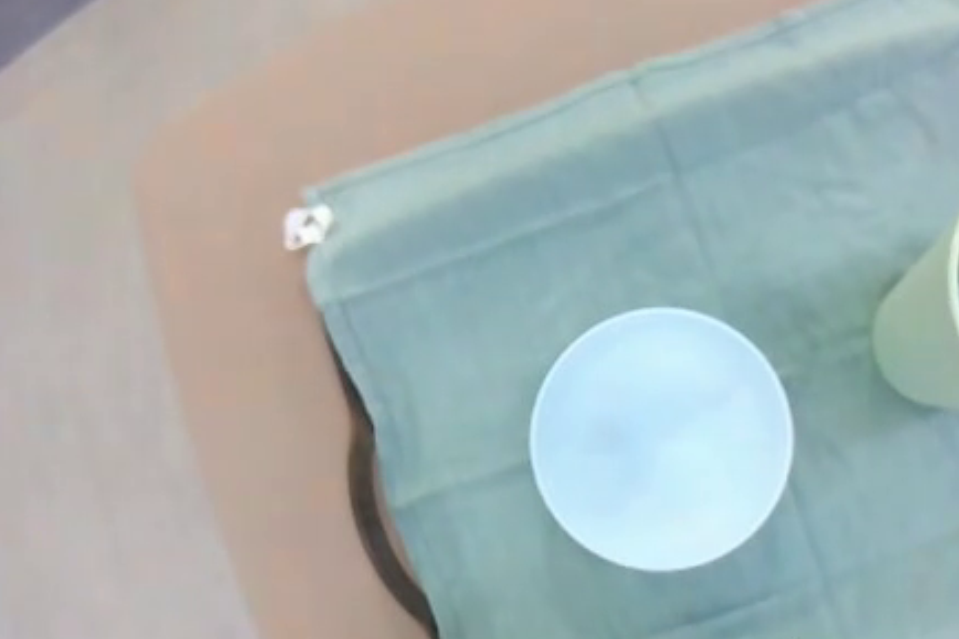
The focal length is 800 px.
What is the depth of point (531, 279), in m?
0.387
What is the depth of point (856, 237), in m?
0.388
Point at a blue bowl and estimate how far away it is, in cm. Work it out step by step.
Pixel: (659, 436)
Endpoints: (661, 308), (661, 571)
Size in pixels = 571 − 308 = 263 px
Real size ≈ 11.7 cm
Depth = focal length × real size / size in pixels = 800 × 11.7 / 263 = 35.6 cm
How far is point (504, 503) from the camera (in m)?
0.390
